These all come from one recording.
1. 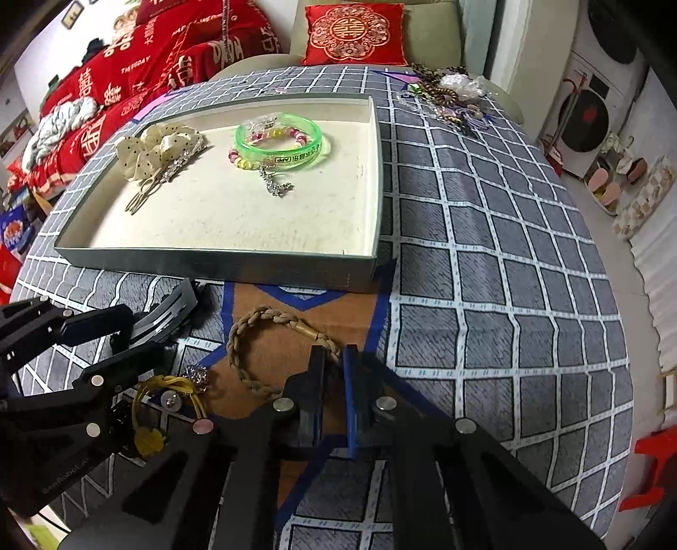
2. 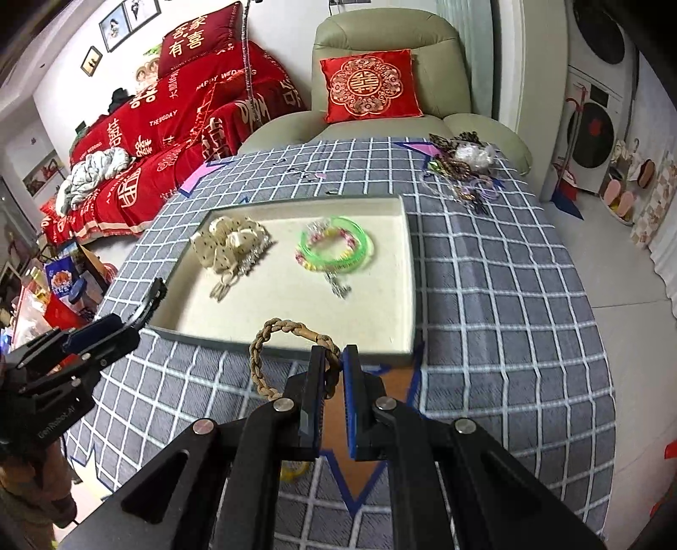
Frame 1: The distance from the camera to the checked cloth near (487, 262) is 6.1 inches.
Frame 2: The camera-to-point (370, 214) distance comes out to 13.4 inches.
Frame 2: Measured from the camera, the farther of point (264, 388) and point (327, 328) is point (327, 328).
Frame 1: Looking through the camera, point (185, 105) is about 12.9 inches away.
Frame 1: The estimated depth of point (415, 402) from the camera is 4.6 inches.
